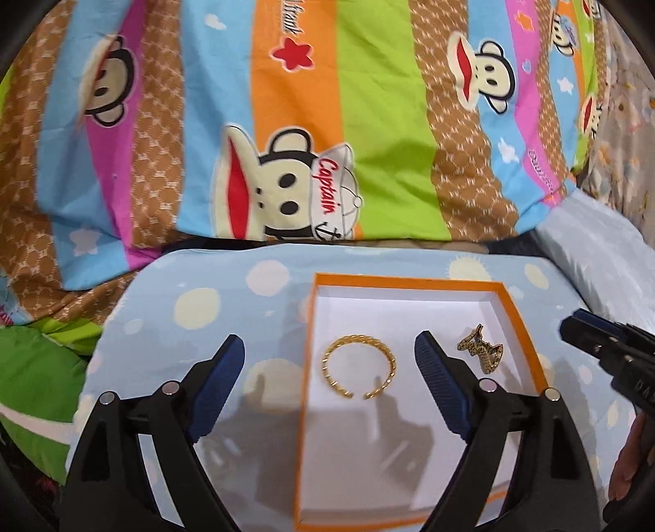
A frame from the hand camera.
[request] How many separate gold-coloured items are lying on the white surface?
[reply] Two
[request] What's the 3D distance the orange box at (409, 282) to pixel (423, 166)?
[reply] The actual distance between the orange box at (409, 282) and pixel (423, 166) is close to 228 mm.
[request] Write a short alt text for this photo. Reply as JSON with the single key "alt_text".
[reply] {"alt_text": "Black gripper jaws over a shallow orange-rimmed white box holding two small gold-coloured items, with colourful cartoon-print fabric behind"}
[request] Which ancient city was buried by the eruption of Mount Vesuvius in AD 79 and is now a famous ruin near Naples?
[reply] Pompeii was buried by that eruption.
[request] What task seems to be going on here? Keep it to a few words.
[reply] Picking up small jewellery-like items
